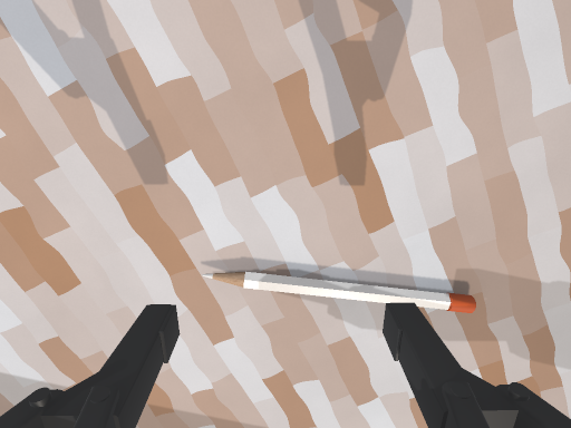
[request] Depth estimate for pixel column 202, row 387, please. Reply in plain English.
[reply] The range from the camera to pixel column 202, row 387 is 20.1 cm.
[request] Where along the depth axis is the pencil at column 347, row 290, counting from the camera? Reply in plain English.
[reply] The photo places the pencil at column 347, row 290 at a depth of 16.9 cm.
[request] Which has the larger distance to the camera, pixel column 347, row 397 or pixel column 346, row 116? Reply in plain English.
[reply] Comparing how far pixel column 347, row 397 and pixel column 346, row 116 are from the camera, the farther is pixel column 347, row 397.
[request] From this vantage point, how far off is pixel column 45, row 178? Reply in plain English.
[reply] In this image, the depth of pixel column 45, row 178 is roughly 15.8 cm.
